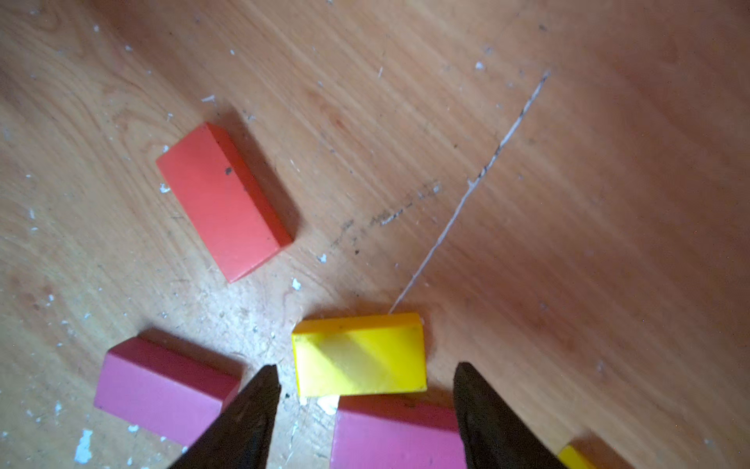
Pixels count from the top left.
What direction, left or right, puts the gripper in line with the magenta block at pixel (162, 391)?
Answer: left
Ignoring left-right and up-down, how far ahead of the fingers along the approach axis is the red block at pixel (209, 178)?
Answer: 52 millimetres
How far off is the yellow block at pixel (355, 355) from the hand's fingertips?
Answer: 22 millimetres
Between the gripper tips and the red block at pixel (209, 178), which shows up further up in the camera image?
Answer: the red block at pixel (209, 178)
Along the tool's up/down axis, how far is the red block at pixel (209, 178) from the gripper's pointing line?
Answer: up: 54 millimetres
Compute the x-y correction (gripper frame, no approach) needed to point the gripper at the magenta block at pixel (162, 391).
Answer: left: 98 millimetres / down: 31 millimetres
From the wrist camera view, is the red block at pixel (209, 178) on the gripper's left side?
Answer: yes
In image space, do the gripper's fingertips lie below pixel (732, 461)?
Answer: no
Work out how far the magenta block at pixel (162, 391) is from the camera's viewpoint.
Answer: 124 millimetres
